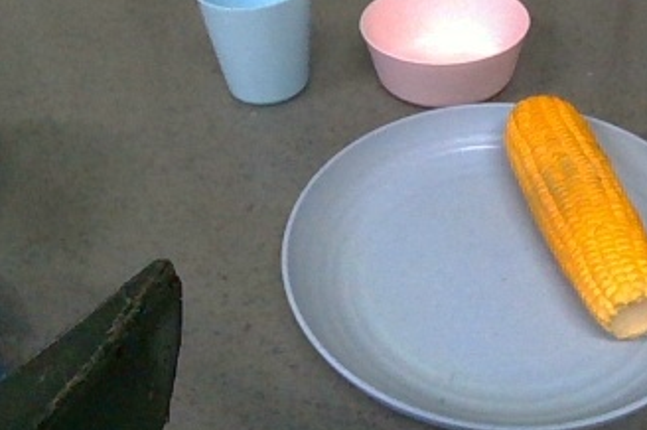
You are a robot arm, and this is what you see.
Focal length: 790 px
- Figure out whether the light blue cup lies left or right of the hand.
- Left.
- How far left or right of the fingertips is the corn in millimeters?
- 64 millimetres to the right.
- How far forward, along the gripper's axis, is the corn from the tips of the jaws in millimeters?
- 225 millimetres.
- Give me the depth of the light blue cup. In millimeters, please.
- 518 millimetres.
